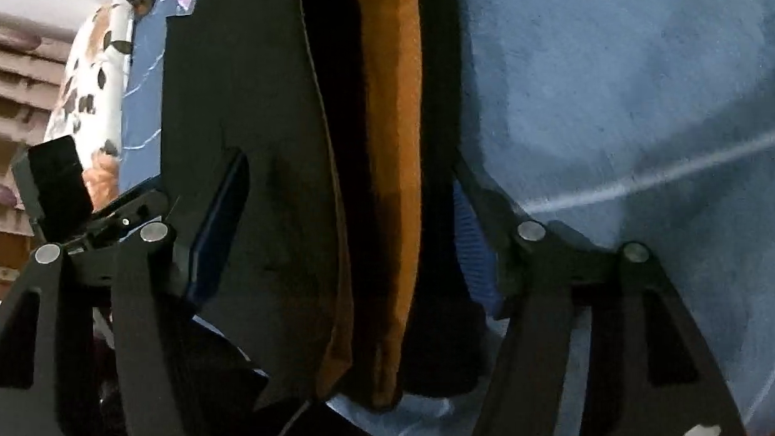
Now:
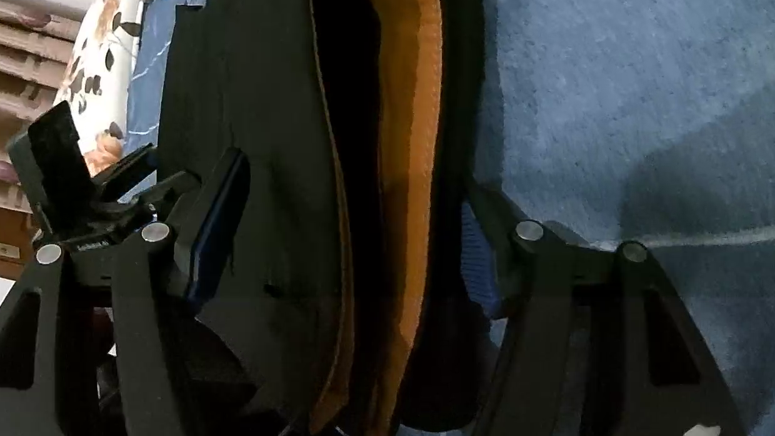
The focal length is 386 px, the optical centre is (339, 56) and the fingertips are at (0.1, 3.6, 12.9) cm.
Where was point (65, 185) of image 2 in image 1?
[61, 201]
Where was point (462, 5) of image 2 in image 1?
out of view
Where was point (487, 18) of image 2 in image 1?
out of view
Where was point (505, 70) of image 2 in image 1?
[477, 39]
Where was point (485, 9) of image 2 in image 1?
out of view
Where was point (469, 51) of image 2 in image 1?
[441, 25]
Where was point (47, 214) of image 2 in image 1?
[42, 226]
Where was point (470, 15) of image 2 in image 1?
out of view
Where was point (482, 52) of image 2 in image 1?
[456, 26]
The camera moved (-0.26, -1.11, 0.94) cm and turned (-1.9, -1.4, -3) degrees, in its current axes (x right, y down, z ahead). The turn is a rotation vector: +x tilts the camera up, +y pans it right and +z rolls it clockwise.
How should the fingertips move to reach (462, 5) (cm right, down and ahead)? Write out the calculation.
Match in image 1: out of view, so can't triangulate
Depth by eye ≈ 11.8 cm
Right of the camera ≈ 4.0 cm
Down from the camera ≈ -1.6 cm
From the fingertips = (right, down, depth) - fingertips = (4.0, -1.6, 11.8) - (0.1, 3.6, 12.9) = (3.9, -5.2, -1.1) cm
Would the fingertips close on that exact spot? no
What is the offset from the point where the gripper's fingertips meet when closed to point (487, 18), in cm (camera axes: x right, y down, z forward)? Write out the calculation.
Match in image 1: out of view, so can't triangulate
Depth by eye ≈ 11.9 cm
Right of the camera ≈ 4.9 cm
Down from the camera ≈ -1.3 cm
From the fingertips = (right, down, depth) - fingertips = (4.9, -1.3, 11.9) - (0.1, 3.6, 12.9) = (4.8, -4.9, -1.0) cm
Would the fingertips close on that exact spot? no
